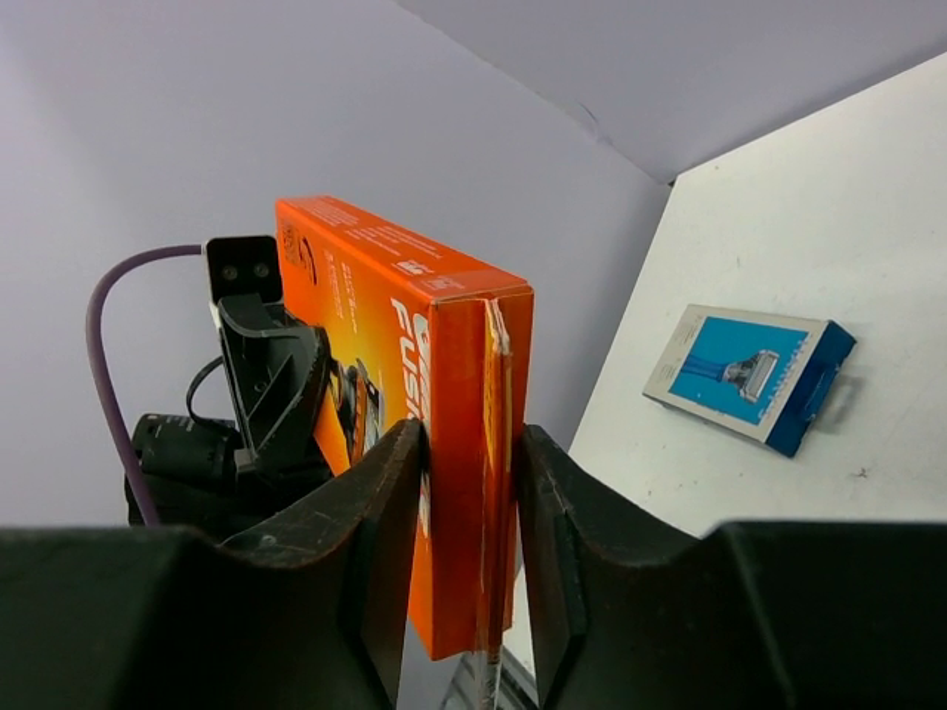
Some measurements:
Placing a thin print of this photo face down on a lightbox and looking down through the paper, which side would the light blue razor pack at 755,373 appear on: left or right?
Left.
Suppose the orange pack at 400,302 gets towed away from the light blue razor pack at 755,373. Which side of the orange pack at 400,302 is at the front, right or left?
Left.
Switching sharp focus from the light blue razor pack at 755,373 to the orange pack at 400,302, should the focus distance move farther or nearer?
Nearer.
